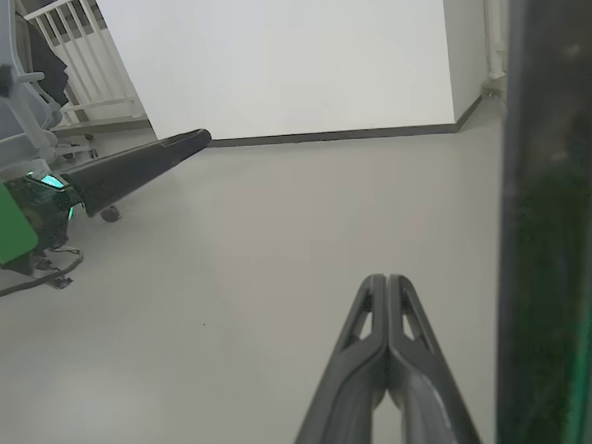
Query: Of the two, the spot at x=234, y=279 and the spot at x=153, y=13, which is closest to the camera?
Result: the spot at x=234, y=279
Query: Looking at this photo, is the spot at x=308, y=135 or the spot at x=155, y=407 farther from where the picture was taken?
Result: the spot at x=308, y=135
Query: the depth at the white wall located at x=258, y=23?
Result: approx. 1.541 m
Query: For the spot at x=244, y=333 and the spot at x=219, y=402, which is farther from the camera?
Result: the spot at x=244, y=333
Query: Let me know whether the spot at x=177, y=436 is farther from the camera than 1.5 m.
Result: no
